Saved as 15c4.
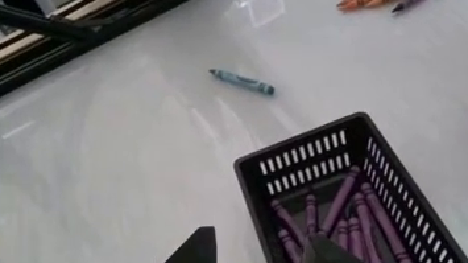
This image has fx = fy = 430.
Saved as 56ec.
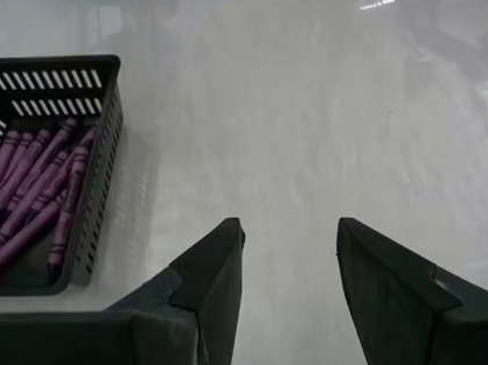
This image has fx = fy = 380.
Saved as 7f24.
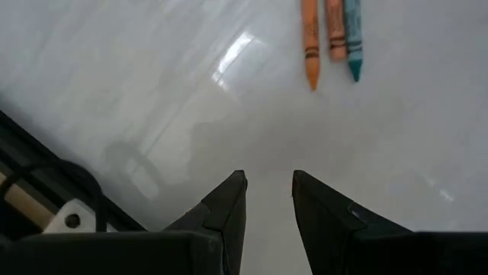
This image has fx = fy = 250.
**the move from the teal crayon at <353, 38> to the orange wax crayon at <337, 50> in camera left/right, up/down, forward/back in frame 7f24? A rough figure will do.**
Left 8 mm, then down 6 mm, then forward 2 mm.

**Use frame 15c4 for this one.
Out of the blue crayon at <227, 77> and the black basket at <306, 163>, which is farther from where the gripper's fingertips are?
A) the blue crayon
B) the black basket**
A

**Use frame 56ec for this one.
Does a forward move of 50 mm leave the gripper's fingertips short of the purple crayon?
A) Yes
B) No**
A

